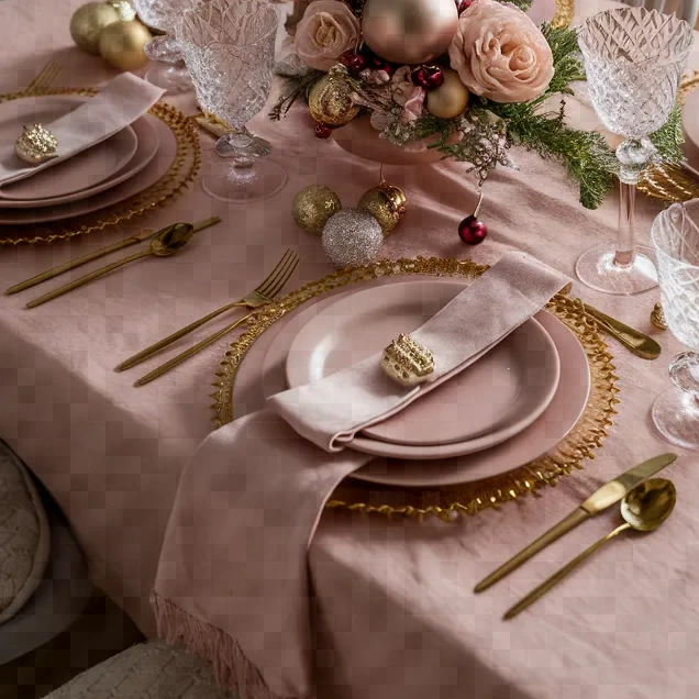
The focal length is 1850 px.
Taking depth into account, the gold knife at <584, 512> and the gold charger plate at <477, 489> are 0.3 feet apart.
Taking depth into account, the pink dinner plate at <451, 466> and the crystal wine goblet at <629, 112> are 1.2 feet apart.
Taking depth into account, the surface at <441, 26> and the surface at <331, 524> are 1.6 feet apart.
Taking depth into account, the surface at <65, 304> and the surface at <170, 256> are 0.4 feet apart.
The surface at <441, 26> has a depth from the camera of 5.4 feet.
